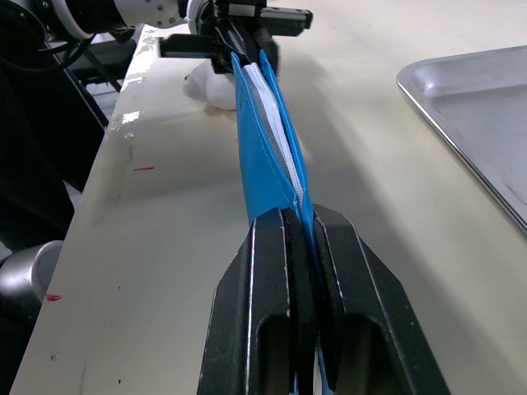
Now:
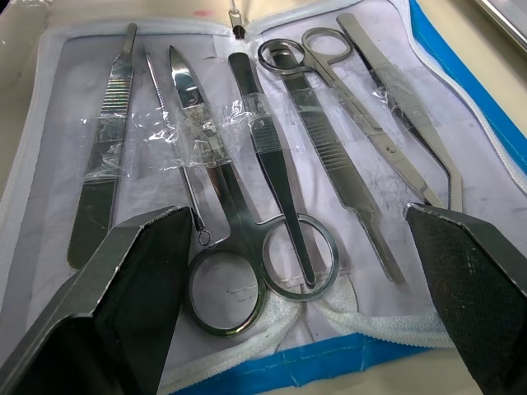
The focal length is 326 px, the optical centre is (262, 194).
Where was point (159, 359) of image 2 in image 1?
on the gripper
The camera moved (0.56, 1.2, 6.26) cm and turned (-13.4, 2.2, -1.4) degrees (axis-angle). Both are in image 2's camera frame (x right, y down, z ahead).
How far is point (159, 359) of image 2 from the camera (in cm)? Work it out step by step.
Match in image 1: it moves with the camera, so can't triangulate
Depth ≈ 7.1 cm
